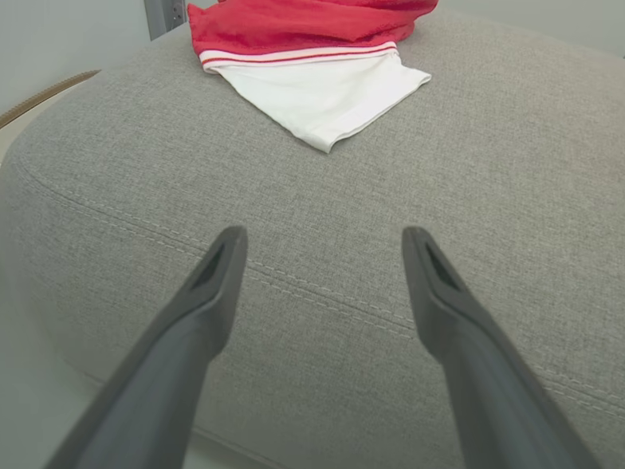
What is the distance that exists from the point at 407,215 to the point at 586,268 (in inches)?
4.10

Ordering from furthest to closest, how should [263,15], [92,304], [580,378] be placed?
[263,15], [92,304], [580,378]

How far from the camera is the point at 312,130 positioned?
249 mm

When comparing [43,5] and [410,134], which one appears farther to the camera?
[43,5]

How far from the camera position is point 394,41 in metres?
0.338

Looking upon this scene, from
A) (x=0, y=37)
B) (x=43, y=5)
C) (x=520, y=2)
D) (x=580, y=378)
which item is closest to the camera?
(x=580, y=378)

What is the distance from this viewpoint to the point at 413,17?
0.349 m

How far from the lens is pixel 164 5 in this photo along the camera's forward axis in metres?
0.844

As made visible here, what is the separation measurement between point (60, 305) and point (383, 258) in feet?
0.731

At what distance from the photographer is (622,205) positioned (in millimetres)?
247

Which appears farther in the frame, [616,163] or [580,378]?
[616,163]

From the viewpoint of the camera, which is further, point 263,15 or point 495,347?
point 263,15

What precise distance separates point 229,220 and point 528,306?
171 millimetres

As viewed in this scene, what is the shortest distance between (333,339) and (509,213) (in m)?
0.131

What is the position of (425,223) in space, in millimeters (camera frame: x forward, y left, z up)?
(228, -66, 6)

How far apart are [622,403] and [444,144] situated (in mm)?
177

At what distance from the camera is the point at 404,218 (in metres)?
0.229

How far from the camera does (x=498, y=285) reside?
21.3cm

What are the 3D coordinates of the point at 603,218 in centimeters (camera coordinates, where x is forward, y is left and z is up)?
(23.9, -18.2, 1.0)

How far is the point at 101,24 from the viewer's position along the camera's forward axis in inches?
26.72

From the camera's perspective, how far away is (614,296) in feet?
0.695

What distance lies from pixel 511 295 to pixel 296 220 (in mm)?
124

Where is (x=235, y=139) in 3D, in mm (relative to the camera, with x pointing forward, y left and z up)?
(253, 50, 63)
